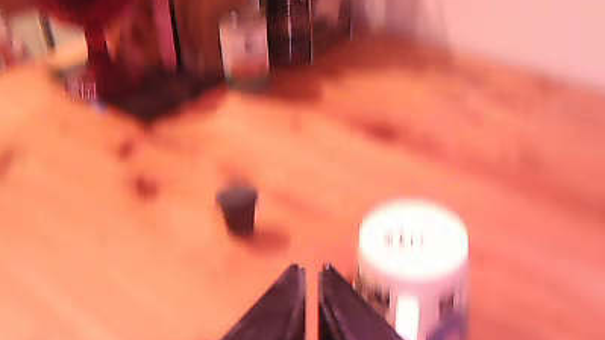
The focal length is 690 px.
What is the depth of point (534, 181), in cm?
63.2
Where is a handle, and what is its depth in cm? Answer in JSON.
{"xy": [405, 308], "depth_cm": 42.8}
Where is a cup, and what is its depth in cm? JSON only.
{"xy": [413, 245], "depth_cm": 44.7}
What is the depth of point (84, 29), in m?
0.772
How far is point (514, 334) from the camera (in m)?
0.485
